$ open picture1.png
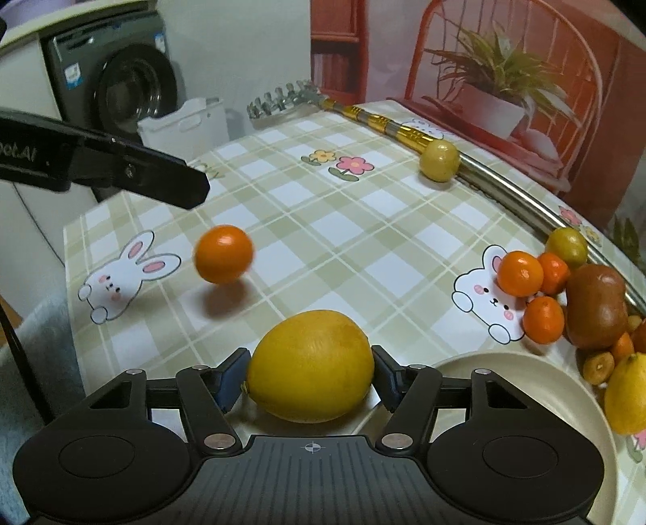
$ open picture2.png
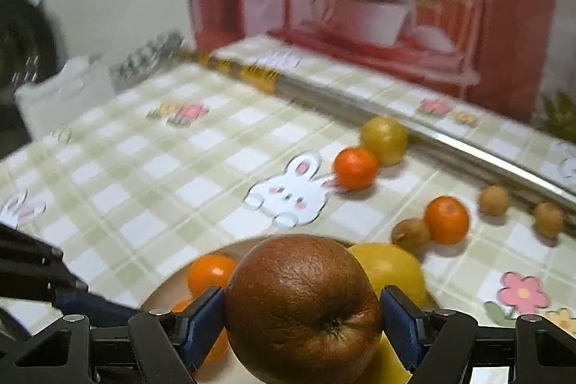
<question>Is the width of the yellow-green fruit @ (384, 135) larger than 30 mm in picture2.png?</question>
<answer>Yes</answer>
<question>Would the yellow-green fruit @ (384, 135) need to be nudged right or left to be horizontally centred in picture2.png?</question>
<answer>left</answer>
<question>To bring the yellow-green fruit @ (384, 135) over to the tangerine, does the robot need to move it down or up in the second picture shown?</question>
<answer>down</answer>
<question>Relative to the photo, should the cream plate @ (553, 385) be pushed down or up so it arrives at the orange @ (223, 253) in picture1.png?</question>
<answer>up</answer>
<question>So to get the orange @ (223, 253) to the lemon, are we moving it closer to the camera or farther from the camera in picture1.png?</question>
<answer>closer</answer>
